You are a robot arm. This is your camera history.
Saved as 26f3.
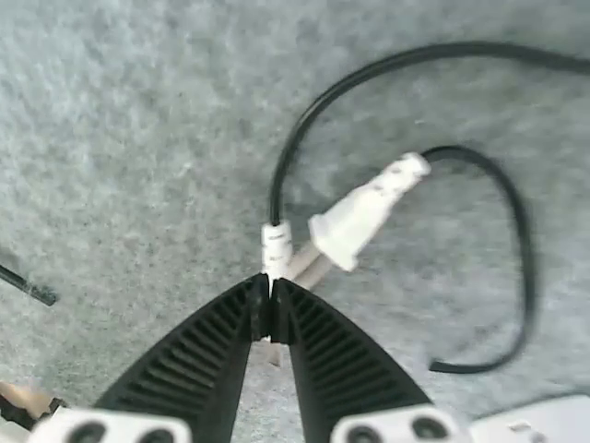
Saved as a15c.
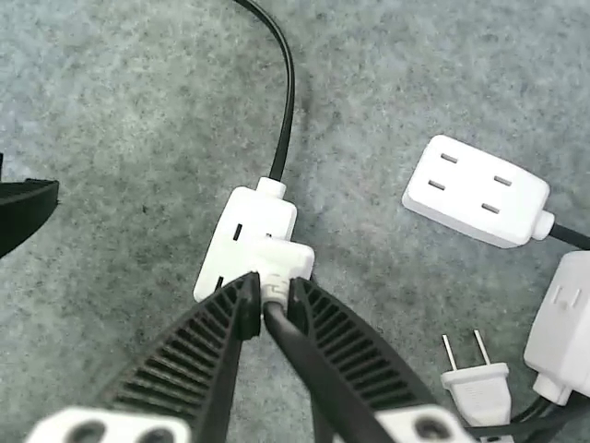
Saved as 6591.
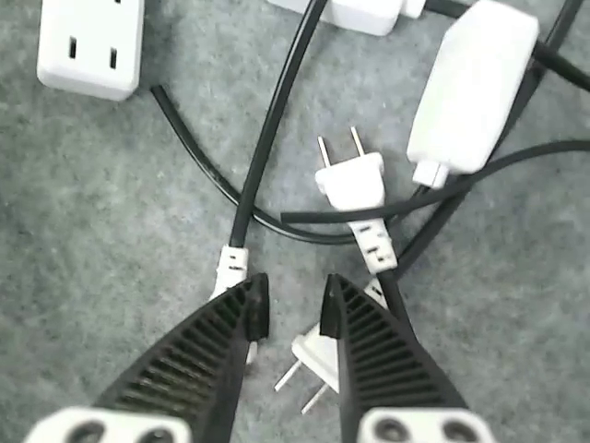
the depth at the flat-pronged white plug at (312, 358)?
5.6 inches.
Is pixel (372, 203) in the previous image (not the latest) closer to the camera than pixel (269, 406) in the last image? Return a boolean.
False
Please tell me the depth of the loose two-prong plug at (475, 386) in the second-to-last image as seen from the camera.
6.0 inches.
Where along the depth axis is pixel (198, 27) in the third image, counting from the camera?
6.1 inches.
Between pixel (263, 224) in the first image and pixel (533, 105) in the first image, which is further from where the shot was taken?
Pixel (263, 224) in the first image.
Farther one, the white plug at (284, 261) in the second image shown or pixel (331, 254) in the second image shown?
Pixel (331, 254) in the second image shown.
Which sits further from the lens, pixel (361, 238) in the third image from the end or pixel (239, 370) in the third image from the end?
Pixel (361, 238) in the third image from the end.
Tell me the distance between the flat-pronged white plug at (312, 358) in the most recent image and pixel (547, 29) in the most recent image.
5.8 inches.
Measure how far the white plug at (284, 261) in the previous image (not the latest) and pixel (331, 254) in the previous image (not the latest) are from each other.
1.5 inches.
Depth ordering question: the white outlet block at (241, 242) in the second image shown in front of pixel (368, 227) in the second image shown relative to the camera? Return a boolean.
True
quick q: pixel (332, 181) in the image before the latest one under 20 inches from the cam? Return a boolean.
True
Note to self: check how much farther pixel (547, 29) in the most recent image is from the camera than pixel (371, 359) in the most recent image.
2.3 inches.
